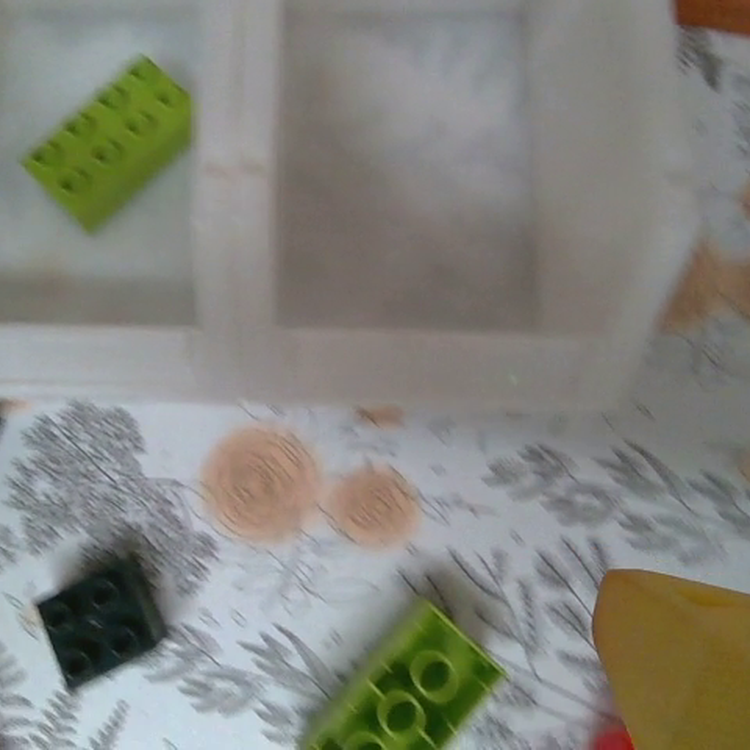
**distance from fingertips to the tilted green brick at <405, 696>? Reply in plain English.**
It measures 120 millimetres.

